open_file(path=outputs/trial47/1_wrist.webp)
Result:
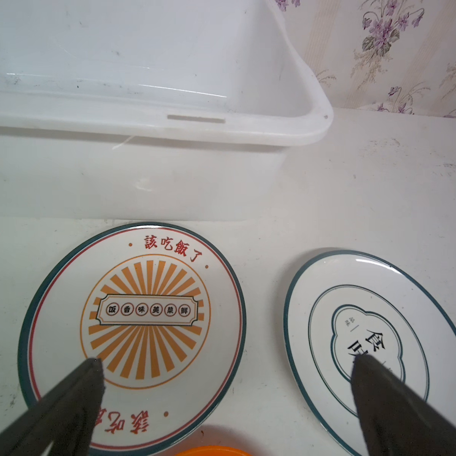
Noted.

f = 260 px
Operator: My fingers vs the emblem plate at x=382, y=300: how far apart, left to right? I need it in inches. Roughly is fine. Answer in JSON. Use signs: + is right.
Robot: {"right_in": 7}
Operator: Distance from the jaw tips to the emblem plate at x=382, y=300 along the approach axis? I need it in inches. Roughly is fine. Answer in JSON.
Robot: {"estimate_in": 6}
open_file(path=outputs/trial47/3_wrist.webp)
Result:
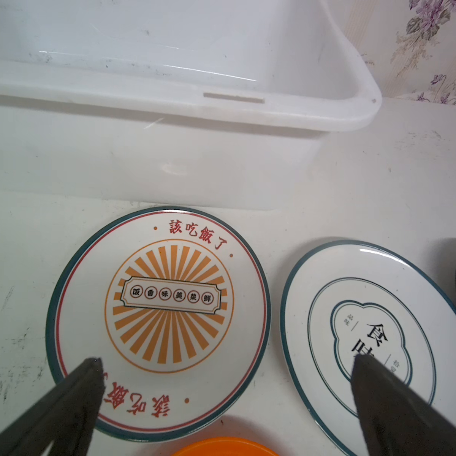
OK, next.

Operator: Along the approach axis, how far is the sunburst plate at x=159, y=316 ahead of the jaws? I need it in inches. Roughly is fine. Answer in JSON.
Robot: {"estimate_in": 4}
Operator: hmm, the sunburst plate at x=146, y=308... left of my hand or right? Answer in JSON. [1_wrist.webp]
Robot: {"estimate": "left"}
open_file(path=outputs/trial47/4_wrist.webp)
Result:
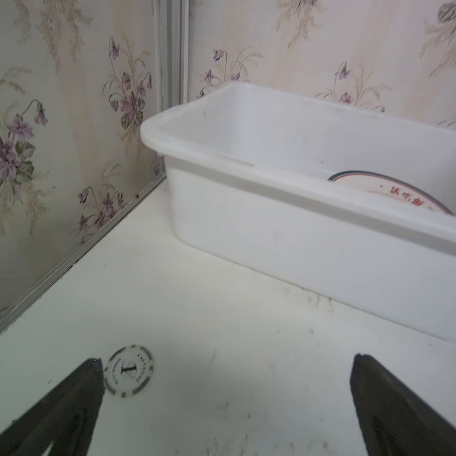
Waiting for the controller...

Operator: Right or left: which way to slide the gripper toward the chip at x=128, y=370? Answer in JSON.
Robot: {"estimate": "left"}
